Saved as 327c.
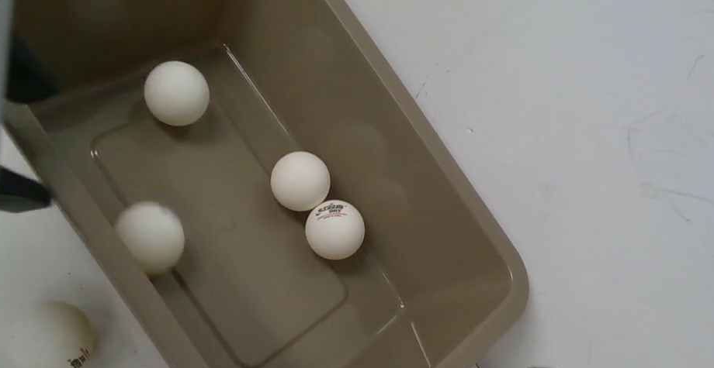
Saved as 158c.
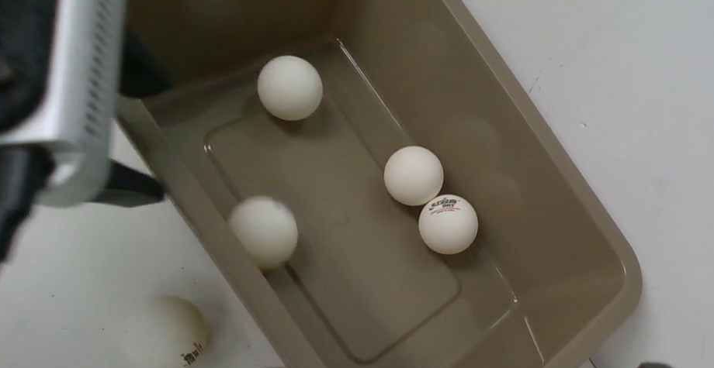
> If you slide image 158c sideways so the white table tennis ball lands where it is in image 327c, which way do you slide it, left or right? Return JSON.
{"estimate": "left"}
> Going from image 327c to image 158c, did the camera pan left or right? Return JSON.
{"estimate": "left"}
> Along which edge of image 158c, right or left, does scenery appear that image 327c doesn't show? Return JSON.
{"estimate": "left"}
